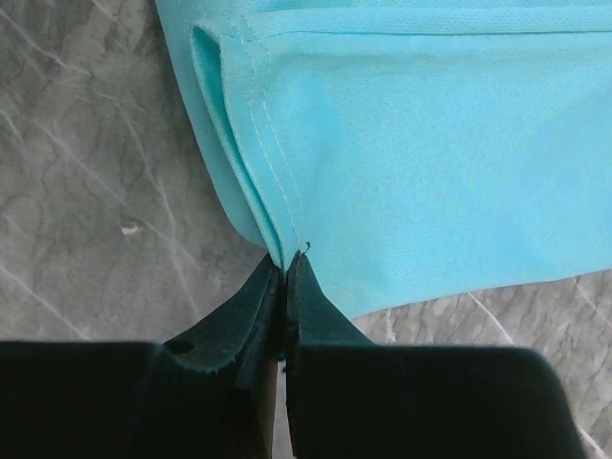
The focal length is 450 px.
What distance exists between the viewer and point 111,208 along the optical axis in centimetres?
16.7

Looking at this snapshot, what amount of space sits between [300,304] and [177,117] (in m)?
0.10

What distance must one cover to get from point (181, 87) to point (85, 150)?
0.04 m

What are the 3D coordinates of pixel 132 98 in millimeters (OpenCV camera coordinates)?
(-62, -47, 157)

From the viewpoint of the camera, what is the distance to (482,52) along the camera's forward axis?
0.535 ft

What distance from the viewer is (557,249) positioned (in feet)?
0.64

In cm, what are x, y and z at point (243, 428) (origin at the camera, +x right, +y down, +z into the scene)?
(-0.8, 2.7, 6.2)

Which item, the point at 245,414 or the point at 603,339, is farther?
the point at 603,339

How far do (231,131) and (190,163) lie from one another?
29 millimetres

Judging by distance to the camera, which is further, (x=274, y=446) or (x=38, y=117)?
(x=38, y=117)

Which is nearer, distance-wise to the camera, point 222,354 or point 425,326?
point 222,354

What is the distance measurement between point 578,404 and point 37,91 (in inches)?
10.82

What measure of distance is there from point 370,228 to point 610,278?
12.0 cm

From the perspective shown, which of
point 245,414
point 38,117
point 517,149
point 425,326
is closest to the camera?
point 245,414

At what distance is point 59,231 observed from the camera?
0.549ft

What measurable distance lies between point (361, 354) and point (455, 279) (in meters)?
0.17

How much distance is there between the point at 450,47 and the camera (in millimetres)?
161

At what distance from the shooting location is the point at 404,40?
157 mm

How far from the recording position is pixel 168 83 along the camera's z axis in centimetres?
15.7

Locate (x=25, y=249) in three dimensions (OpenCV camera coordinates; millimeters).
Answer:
(-105, 8, 168)

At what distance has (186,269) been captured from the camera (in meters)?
0.18

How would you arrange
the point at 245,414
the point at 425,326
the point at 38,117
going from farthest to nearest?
the point at 425,326, the point at 38,117, the point at 245,414

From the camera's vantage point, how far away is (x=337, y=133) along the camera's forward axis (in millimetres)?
165
